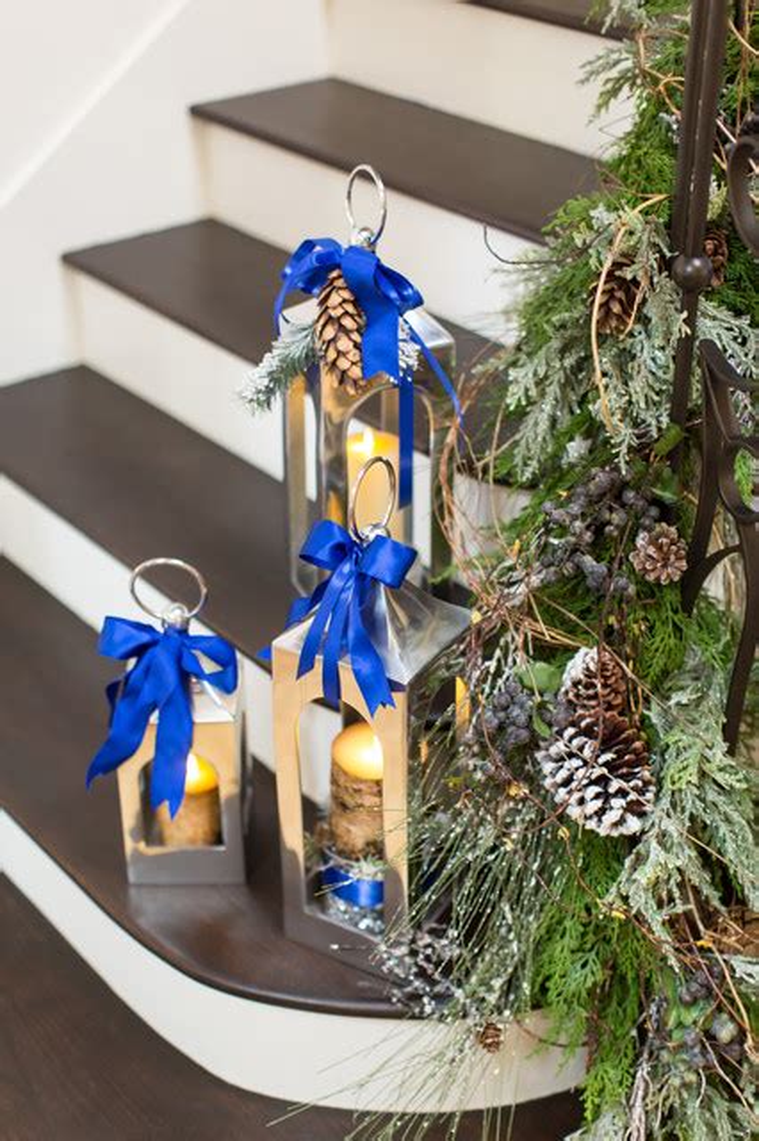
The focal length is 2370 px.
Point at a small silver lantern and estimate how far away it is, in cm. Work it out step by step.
Pixel: (366, 772)
Opposite edges: (326, 951), (391, 466)
Span in the image = sqrt((391 - 326)^2 + (951 - 466)^2) = 489 px
True span ≈ 45.5 cm
Distance = focal length * true span / span in the image = 2370 * 45.5 / 489 = 220.5 cm
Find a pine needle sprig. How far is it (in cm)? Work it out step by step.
Pixel: (280, 368)
Opposite edges: (248, 407), (312, 325)
Span in the image = sqrt((312 - 248)^2 + (407 - 325)^2) = 104 px
True span ≈ 9.6 cm
Distance = focal length * true span / span in the image = 2370 * 9.6 / 104 = 218.8 cm
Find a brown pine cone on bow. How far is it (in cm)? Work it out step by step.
Pixel: (341, 334)
Opposite edges: (334, 270), (351, 394)
Span in the image = sqrt((351 - 334)^2 + (394 - 270)^2) = 125 px
True span ≈ 11.4 cm
Distance = focal length * true span / span in the image = 2370 * 11.4 / 125 = 216.1 cm
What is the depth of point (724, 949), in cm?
202.6
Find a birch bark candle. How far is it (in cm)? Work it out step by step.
Pixel: (357, 792)
Opposite edges: (357, 722), (357, 858)
Span in the image = 858 - 722 = 136 px
True span ≈ 12.7 cm
Distance = focal length * true span / span in the image = 2370 * 12.7 / 136 = 221.3 cm
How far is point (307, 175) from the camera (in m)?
2.821
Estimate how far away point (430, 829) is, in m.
2.103
